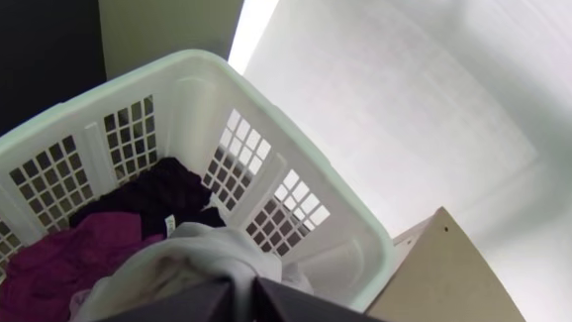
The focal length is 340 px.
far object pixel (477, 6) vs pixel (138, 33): pixel (138, 33)
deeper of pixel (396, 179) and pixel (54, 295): pixel (396, 179)
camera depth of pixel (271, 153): 0.466m
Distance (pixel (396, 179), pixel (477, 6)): 0.320m
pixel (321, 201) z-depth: 0.438m
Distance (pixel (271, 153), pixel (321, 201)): 0.095m
